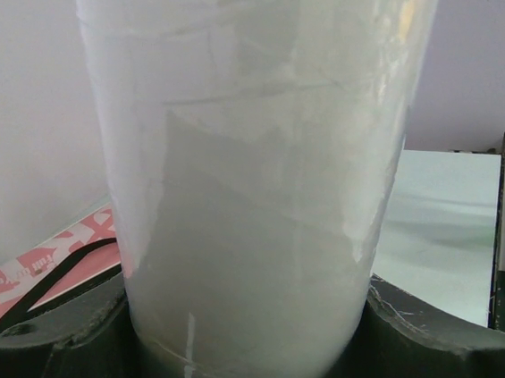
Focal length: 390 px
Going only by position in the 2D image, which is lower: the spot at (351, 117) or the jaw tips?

the jaw tips

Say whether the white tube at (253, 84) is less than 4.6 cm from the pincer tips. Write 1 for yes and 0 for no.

0

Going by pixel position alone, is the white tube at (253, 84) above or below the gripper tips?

above

